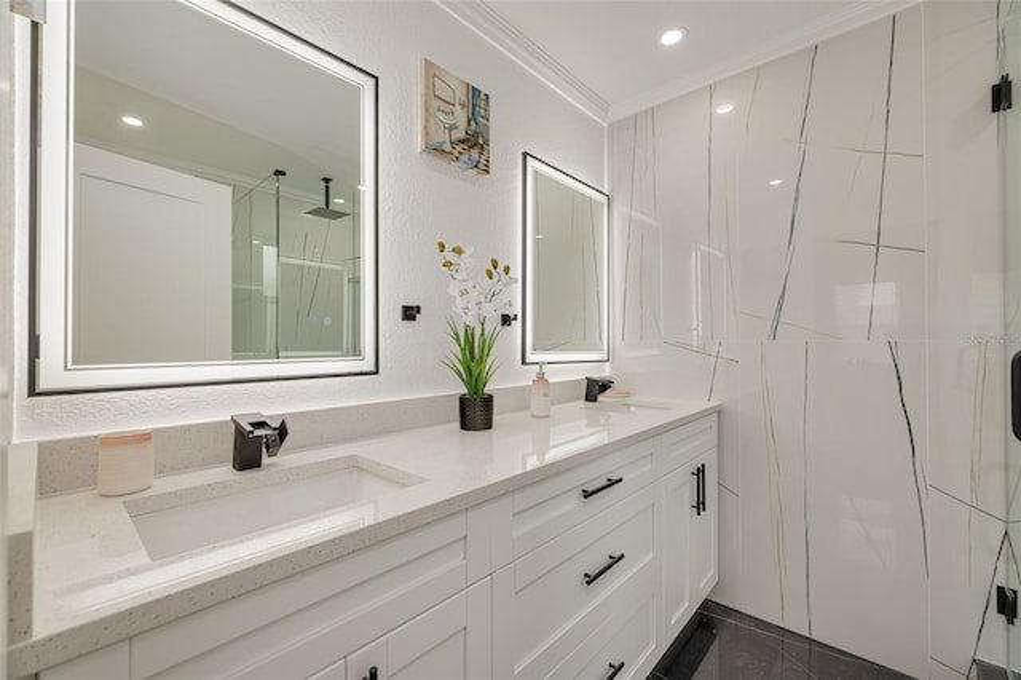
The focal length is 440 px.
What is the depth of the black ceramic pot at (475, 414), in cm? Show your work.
Opposite edges: (475, 395), (475, 431)
Physical size: about 12.0 cm
Apparent size = 431 - 395 = 36 px
Depth = focal length * physical size / apparent size = 440 * 12.0 / 36 = 146.7 cm
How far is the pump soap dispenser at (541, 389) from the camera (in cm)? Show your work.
Opposite edges: (540, 362), (540, 417)
Physical size: about 21.9 cm
Apparent size = 417 - 362 = 55 px
Depth = focal length * physical size / apparent size = 440 * 21.9 / 55 = 175.2 cm
